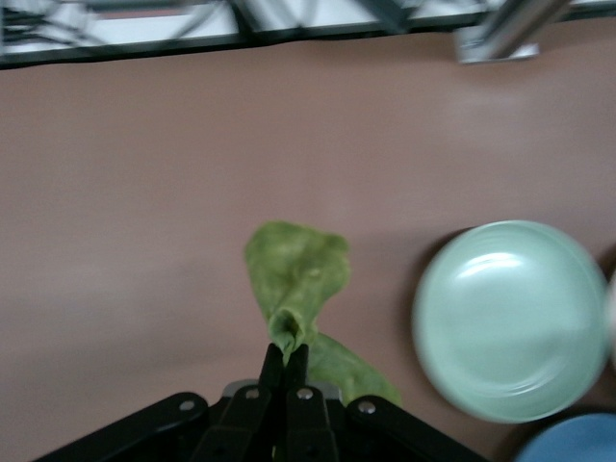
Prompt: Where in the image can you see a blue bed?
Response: not in view

Prompt: I'd like the distance from the camera to pixel (105, 262). Report lengths in inches.
Response: 14.0

Prompt: Does this frame include the lettuce? Answer yes or no.
Response: yes

Prompt: Are the camera and the mint green plate at (512, 320) separated by more than 7 in? Answer yes or no.
Response: yes

